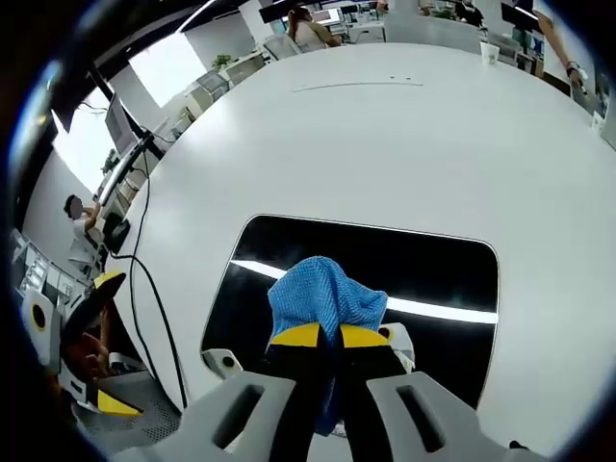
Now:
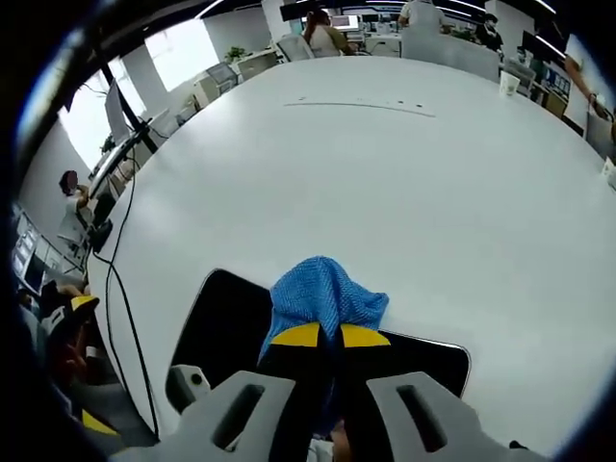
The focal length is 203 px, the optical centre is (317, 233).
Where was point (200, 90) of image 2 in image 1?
[193, 101]
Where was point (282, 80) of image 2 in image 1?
[276, 75]
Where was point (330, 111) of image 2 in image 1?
[329, 92]
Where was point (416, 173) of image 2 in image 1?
[412, 128]
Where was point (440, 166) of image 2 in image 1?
[432, 121]
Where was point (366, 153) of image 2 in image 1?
[367, 119]
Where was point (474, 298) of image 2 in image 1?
[483, 213]
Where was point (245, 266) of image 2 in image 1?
[278, 215]
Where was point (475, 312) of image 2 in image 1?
[487, 223]
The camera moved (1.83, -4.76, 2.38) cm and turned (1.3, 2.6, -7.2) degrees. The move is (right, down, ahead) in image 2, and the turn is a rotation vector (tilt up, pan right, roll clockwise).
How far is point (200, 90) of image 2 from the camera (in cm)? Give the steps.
Match in image 1: (193, 101)
Lens distortion: too large to triangulate
Depth ≈ 268.4 cm
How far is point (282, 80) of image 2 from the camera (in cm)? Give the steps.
Match in image 1: (276, 75)
Lens distortion: too large to triangulate
Depth ≈ 53.4 cm
